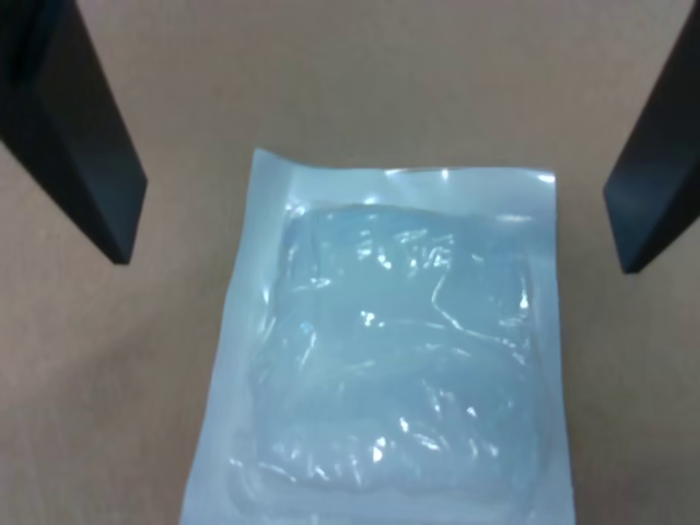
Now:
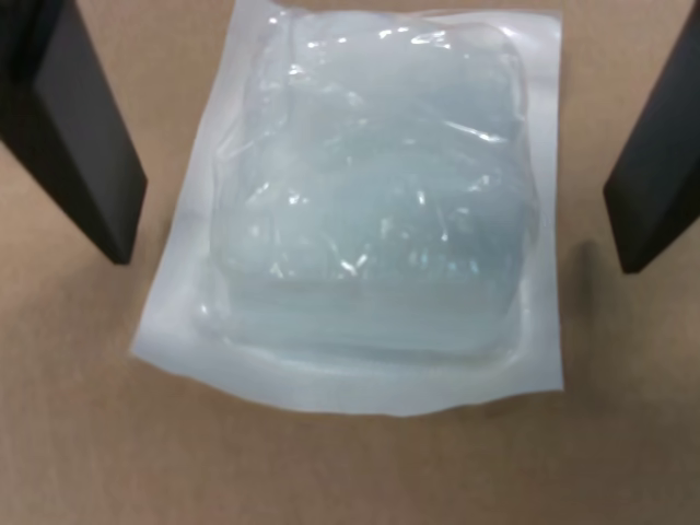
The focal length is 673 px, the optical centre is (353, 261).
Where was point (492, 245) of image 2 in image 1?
[505, 445]
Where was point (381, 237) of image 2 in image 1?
[404, 440]
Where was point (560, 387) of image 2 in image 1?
out of view
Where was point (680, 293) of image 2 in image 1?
[679, 447]
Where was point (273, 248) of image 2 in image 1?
[306, 451]
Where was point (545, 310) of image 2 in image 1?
[555, 471]
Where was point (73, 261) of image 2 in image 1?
[119, 435]
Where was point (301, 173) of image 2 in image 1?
[328, 376]
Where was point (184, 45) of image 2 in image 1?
[209, 207]
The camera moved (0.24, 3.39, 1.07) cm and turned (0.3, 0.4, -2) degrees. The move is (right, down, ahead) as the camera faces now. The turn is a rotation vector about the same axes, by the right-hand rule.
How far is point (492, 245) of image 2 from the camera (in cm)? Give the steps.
In image 1: (505, 445)
Lens distortion: small
Without the rotation = (505, 445) rotated by (-0.3, -0.4, 2) degrees = (494, 454)
Parallax in y = 454 − 245 = 209 px
Pixels from centre = 454 − 261 = 193 px
Depth = (focal length × move down − pixels from centre × move ahead) / parallax = (673 × 3.39 − 193 × 1.07) / 209 = (2281.47 − 206.51) / 209 = 2074.96 / 209 = 9.9 cm
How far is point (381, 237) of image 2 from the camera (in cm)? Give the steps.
In image 1: (404, 440)
Lens distortion: small
Without the rotation = (404, 440) rotated by (-0.3, -0.4, 2) degrees = (393, 445)
Parallax in y = 445 − 237 = 208 px
Pixels from centre = 445 − 261 = 184 px
Depth = (focal length × move down − pixels from centre × move ahead) / parallax = (673 × 3.39 − 184 × 1.07) / 208 = (2281.47 − 196.88) / 208 = 2084.59 / 208 = 10.0 cm
